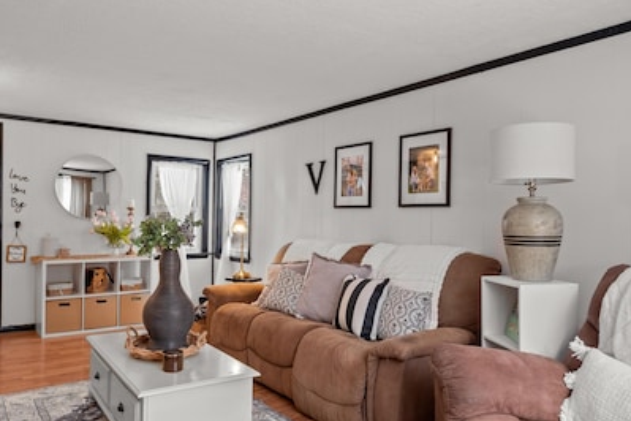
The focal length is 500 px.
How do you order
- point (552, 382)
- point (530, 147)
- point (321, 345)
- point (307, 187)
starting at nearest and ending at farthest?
point (552, 382) → point (530, 147) → point (321, 345) → point (307, 187)

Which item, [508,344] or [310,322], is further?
[310,322]

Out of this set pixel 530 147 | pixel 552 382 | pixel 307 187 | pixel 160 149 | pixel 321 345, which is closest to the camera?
pixel 552 382

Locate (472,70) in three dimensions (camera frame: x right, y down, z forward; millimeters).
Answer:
(1005, -900, 3338)

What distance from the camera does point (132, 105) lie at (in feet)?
14.7

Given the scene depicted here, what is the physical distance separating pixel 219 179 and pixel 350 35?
152 inches

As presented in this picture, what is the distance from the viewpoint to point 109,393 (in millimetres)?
2588

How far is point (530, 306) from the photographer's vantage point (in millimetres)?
2425

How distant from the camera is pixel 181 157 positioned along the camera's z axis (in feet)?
19.9

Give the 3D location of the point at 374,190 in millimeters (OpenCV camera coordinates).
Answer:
(466, -155, 4101)

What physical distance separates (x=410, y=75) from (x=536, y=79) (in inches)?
33.3

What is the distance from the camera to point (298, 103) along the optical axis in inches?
173

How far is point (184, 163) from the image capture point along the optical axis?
611 centimetres

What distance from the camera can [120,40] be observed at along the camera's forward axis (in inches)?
112

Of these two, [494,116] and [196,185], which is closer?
[494,116]

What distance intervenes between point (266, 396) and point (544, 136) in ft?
7.61

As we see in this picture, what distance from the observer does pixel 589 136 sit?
2.76 m

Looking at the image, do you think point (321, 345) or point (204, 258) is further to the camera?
point (204, 258)

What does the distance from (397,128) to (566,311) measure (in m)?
1.88

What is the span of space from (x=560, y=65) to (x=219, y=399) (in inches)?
101

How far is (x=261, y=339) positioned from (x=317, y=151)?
6.49 feet

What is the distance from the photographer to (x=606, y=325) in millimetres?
2146

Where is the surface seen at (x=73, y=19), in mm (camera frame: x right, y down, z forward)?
(-1233, -966, 2531)
